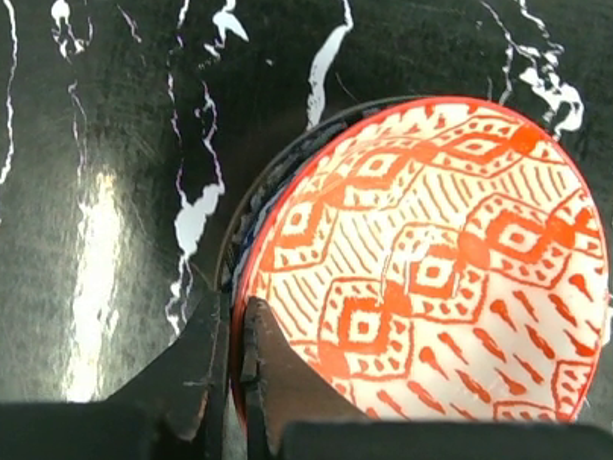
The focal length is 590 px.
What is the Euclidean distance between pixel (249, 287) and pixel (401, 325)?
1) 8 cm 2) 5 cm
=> 1) 8 cm
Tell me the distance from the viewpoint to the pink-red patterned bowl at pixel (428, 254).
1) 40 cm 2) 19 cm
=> 2) 19 cm
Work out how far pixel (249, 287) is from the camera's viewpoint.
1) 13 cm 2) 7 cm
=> 1) 13 cm
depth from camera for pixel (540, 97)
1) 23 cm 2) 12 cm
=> 1) 23 cm
